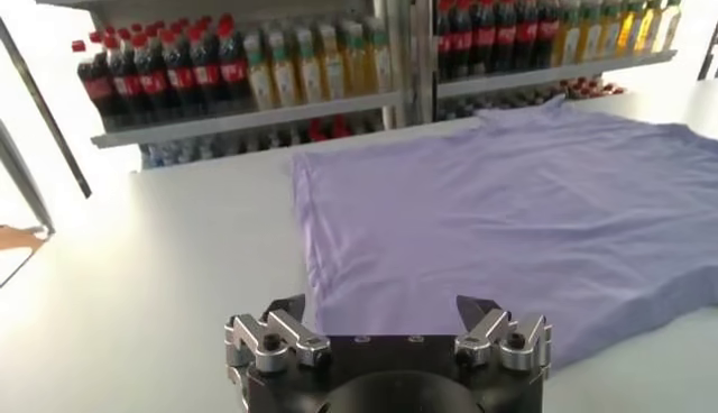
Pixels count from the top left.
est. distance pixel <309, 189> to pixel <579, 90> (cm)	131
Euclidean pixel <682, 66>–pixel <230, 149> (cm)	161
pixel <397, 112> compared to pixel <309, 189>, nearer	pixel <309, 189>
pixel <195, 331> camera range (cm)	30
